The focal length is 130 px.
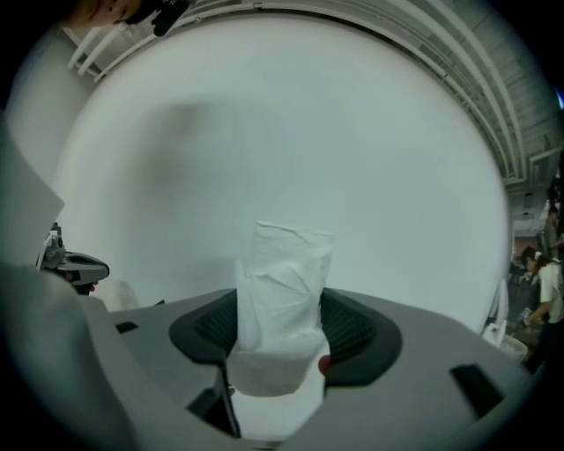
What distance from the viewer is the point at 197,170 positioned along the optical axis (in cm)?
18.8

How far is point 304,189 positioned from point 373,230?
0.431 ft

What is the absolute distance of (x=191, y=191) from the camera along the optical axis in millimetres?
186

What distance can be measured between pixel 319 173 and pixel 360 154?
92 mm

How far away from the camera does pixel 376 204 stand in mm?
197

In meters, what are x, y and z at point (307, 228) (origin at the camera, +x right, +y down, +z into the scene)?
(0.036, 0.007, 0.190)

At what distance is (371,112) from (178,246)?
18.09 inches

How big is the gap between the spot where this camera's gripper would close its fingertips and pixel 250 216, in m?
0.111

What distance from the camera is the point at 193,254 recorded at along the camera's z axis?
182 millimetres

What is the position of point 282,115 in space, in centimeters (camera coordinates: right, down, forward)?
(-0.1, -19.2, 19.8)

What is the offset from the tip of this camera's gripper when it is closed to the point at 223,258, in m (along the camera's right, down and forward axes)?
(-0.081, -0.002, 0.077)

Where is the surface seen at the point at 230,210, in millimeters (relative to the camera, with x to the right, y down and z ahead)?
(-77, -19, 187)

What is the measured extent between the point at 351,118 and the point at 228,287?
0.373m

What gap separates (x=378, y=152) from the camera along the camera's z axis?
20.2cm

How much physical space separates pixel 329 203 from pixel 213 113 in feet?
0.888

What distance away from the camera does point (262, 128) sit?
195 mm

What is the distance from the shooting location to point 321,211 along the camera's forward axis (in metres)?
0.192

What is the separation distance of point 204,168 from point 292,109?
188mm

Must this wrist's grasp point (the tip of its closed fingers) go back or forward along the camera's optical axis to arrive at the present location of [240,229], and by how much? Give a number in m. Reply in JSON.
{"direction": "forward", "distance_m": 0.080}

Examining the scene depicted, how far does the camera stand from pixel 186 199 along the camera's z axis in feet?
0.606

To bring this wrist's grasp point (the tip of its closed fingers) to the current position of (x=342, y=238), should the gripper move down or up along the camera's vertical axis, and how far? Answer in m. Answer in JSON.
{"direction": "up", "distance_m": 0.031}

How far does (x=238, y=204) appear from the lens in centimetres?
18.8
